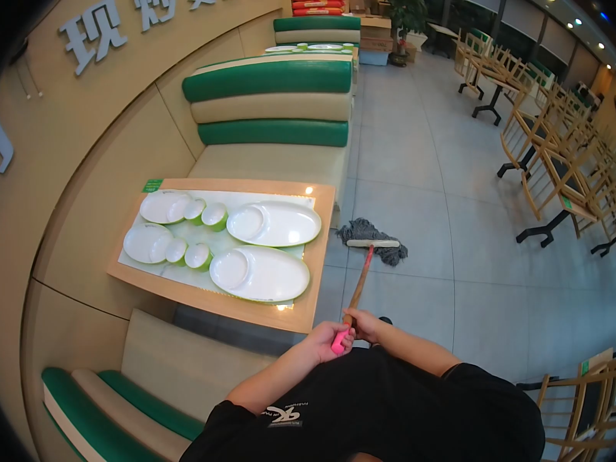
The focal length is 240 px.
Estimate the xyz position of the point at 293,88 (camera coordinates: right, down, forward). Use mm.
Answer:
(-89, -785, 1126)

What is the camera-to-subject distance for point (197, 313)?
1.283 metres

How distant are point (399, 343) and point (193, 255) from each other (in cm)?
72.8

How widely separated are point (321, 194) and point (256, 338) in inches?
37.78

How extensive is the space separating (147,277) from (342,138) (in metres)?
1.291

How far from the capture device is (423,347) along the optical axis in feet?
1.254

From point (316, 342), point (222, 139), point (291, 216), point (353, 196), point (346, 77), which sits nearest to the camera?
point (316, 342)

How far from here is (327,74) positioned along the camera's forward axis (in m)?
1.020

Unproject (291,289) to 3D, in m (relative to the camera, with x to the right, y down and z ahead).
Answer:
(-0.055, 0.190, 0.745)

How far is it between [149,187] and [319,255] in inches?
39.65

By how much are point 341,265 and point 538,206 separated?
149.0 cm

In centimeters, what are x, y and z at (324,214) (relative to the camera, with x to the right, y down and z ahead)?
(5.9, -6.3, 87.0)

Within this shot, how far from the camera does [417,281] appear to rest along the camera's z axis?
4.595 feet

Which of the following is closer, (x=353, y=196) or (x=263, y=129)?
(x=263, y=129)

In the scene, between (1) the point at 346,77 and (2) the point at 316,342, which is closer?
(2) the point at 316,342

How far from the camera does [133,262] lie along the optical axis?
0.829 meters

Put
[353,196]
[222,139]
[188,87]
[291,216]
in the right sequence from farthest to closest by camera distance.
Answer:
[353,196]
[222,139]
[188,87]
[291,216]

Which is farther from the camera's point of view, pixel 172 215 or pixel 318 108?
pixel 318 108

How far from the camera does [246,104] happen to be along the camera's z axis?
1.231 m

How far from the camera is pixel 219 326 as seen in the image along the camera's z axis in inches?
50.96

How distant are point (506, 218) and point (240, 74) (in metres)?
2.256

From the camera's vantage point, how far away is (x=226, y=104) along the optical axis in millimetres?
1232

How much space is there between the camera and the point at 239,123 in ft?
4.526
